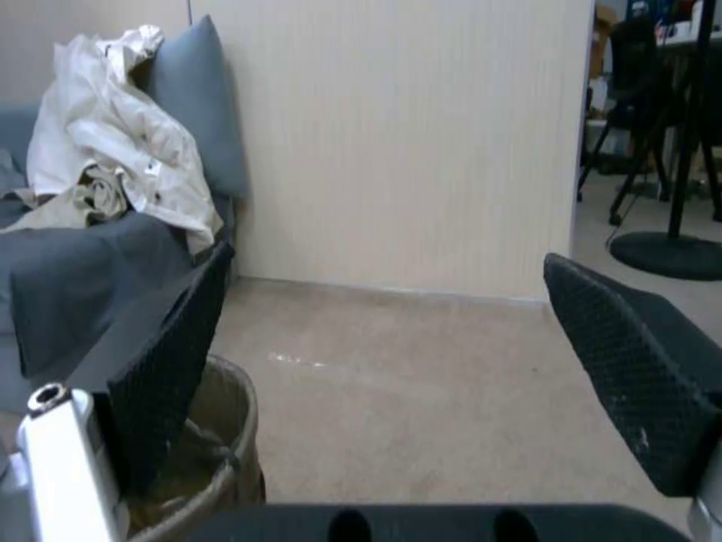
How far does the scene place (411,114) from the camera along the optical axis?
1.174 metres

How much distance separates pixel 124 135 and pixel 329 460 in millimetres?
979

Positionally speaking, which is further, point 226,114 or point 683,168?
point 683,168

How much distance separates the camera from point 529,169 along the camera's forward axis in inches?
44.17

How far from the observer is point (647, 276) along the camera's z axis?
134.5 centimetres

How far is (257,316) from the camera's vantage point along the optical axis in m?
1.212

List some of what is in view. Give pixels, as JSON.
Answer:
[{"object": "trash can", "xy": [218, 452]}]

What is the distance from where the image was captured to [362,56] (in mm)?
1174

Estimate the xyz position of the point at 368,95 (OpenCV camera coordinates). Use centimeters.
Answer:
(2.1, -42.2, 119.6)

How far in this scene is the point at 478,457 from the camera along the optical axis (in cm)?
70.0

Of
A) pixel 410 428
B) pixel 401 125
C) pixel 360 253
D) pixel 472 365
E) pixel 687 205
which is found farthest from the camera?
pixel 687 205

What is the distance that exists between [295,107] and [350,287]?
0.514 m

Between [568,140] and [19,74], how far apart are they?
7.359 ft

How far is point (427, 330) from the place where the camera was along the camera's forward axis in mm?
1100

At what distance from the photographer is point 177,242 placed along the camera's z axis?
1105mm

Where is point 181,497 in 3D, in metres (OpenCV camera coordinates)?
(-0.247, 0.234, 0.499)

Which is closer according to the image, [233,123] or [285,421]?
[285,421]

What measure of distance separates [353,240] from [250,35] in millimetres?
629
